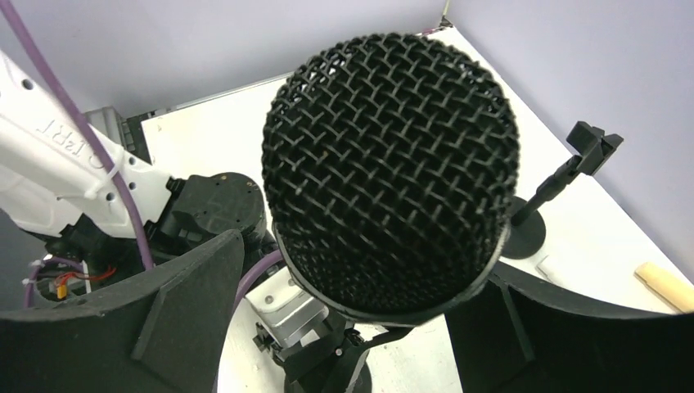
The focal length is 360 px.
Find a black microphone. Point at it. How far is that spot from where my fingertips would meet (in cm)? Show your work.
Where the fingertips would meet: at (337, 239), depth ≈ 14.9 cm
Black microphone: at (391, 131), depth ≈ 7.1 cm
Forward = object depth - fingertip depth = 7.1 - 14.9 = -7.8 cm
Right of the fingertips ≈ 1.2 cm
Down from the fingertips ≈ -3.1 cm
Total distance = √(forward² + right² + down²) = √((-7.8)² + 1.2² + (-3.1)²) = 8.5 cm
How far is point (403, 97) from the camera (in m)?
0.07
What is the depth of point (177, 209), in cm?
27.5
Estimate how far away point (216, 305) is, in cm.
11.9
